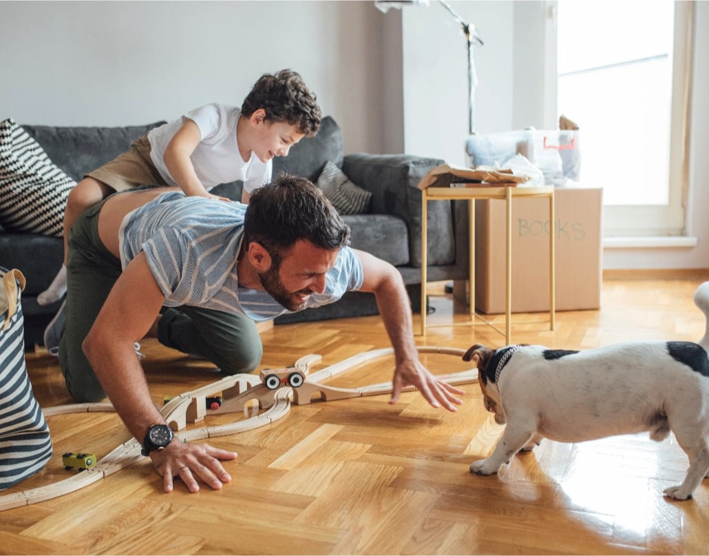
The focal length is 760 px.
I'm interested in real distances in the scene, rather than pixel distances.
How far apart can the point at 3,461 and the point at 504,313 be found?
1.96 meters

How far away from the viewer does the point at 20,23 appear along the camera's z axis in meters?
3.04

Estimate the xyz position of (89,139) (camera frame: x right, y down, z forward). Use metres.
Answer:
(-1.00, -0.52, 2.85)

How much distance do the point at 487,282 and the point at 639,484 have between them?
1.60 metres

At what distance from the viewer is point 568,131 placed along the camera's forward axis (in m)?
2.92

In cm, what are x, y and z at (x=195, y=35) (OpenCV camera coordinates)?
(-70, -108, 337)

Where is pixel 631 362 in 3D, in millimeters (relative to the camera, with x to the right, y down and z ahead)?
(445, 135, 1220)

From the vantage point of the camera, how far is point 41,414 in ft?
4.65

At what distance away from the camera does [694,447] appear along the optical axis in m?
1.16

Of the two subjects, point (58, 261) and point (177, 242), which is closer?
point (177, 242)

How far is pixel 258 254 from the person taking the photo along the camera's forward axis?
130cm

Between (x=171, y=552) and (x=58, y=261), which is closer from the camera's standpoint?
(x=171, y=552)

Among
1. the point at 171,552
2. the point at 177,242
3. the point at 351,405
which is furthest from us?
the point at 351,405

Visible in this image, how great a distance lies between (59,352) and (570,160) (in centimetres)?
198

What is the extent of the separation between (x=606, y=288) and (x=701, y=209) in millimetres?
697

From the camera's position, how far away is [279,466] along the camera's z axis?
141cm

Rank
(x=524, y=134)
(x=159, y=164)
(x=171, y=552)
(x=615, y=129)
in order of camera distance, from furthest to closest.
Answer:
(x=615, y=129) > (x=524, y=134) > (x=159, y=164) > (x=171, y=552)

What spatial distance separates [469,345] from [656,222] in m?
1.92

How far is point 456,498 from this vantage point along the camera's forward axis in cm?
124

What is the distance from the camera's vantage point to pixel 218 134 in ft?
7.00

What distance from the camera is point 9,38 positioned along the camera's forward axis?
303 centimetres

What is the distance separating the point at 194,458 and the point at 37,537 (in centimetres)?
29
